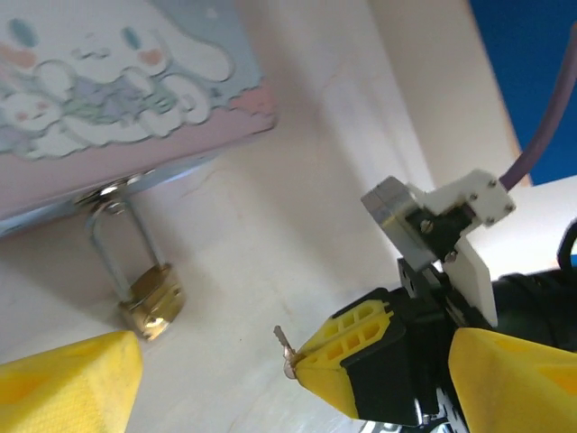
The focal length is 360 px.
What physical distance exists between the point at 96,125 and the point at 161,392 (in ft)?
0.434

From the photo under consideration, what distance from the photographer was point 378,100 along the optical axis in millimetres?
490

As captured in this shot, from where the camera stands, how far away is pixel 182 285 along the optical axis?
0.197 metres

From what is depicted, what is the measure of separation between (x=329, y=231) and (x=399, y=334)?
150mm

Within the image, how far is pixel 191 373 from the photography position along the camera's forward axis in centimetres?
18.7

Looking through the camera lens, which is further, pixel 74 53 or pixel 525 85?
pixel 525 85

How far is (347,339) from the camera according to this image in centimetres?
19.6

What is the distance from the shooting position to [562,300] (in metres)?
0.179

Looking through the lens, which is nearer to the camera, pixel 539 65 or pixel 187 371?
pixel 187 371

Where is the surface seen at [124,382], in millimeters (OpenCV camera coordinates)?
(-40, 41, 86)

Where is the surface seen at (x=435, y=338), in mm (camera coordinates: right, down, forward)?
(74, 62, 177)

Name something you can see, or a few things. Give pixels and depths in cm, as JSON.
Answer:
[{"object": "brass-gold padlock", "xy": [151, 307], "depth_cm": 16.0}, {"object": "table", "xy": [343, 135], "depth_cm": 38.5}]

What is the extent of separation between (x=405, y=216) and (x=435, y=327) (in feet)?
0.197

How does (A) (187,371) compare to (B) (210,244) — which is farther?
(B) (210,244)

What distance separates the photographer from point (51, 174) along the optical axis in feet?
0.311

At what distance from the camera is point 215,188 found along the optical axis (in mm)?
232

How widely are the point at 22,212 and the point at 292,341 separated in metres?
0.197

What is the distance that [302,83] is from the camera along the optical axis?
347mm
